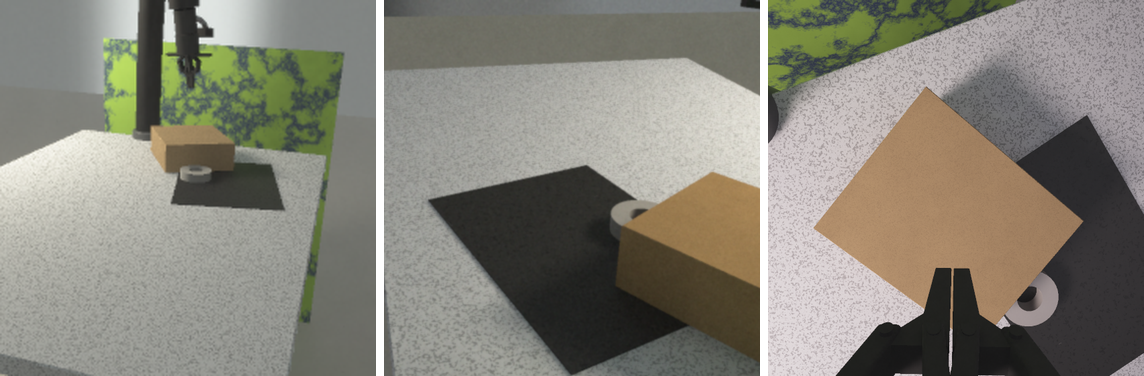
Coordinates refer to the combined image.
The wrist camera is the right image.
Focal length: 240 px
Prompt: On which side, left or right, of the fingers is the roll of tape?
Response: Right.

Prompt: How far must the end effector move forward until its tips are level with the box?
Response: 11.4 centimetres.

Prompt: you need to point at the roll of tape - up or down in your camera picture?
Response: Down.

